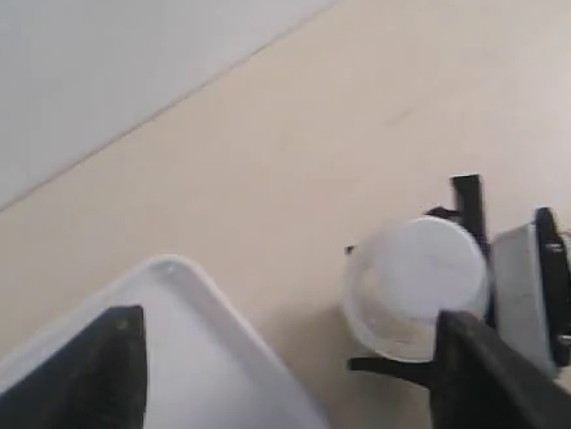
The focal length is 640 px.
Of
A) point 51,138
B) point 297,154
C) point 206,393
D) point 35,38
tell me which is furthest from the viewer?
point 297,154

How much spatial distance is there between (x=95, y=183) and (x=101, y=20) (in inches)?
5.37

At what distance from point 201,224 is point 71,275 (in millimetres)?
98

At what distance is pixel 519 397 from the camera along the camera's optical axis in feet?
0.285

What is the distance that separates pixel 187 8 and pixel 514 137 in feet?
0.959

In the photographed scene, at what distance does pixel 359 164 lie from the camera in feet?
1.713

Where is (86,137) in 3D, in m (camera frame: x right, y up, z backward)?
(-0.154, 0.060, -0.496)

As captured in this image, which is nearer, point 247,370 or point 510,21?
point 247,370

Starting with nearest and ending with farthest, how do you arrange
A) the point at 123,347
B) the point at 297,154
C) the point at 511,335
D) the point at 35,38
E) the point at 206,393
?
the point at 123,347 < the point at 511,335 < the point at 35,38 < the point at 206,393 < the point at 297,154

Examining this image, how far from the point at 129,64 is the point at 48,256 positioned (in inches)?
5.89

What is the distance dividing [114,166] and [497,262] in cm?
30.8

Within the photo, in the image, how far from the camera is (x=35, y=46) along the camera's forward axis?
386 mm

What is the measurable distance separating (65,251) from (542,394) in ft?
1.397

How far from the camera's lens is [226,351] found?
1.442 ft

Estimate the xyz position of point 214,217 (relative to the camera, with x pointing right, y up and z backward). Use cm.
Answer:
(-5.4, -0.2, -49.0)

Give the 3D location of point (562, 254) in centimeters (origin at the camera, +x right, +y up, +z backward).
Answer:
(13.5, -2.0, -31.6)

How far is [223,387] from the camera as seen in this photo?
428mm

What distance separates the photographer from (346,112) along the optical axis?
0.546 metres

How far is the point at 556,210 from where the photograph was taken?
51.6 cm

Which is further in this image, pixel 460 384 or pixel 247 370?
pixel 247 370

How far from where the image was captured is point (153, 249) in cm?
47.3

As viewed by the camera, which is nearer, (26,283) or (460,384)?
(460,384)

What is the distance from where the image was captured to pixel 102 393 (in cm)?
9.6
